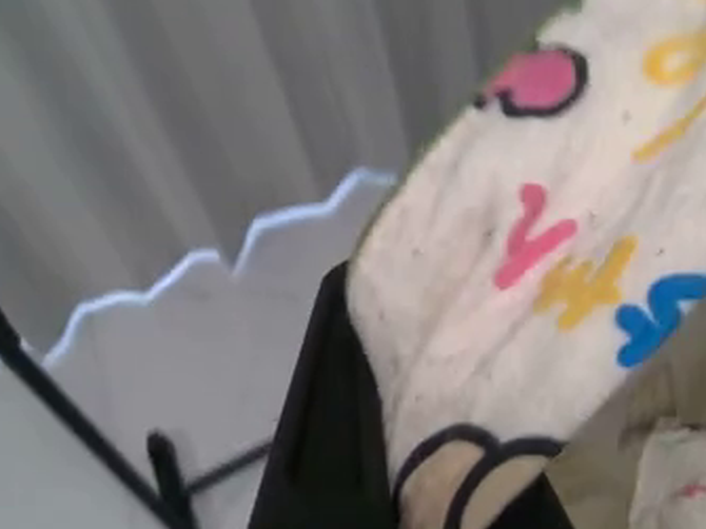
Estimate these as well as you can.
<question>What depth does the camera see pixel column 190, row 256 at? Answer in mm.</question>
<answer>1428 mm</answer>
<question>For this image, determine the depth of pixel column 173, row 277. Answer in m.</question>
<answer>1.423 m</answer>
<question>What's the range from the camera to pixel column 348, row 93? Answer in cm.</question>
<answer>136.8 cm</answer>
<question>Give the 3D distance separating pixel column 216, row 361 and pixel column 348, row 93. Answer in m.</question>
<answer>0.582 m</answer>
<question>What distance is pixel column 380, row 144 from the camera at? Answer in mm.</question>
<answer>1449 mm</answer>
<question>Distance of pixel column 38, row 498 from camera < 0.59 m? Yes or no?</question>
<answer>no</answer>
